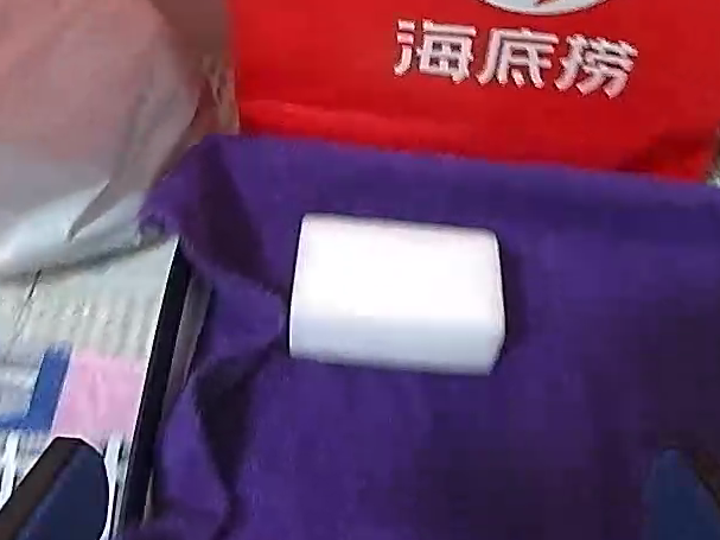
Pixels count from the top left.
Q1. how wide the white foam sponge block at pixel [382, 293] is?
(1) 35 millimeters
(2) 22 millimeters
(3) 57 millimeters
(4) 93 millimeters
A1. 3

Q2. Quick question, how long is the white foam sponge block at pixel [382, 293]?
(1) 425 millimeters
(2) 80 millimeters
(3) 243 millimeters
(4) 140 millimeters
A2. 2

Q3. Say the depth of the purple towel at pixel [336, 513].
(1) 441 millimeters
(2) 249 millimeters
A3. 2

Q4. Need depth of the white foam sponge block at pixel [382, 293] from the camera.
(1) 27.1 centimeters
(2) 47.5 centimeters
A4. 1

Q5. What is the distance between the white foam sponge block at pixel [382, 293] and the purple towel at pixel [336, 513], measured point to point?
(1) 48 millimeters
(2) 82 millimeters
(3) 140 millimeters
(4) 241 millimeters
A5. 2

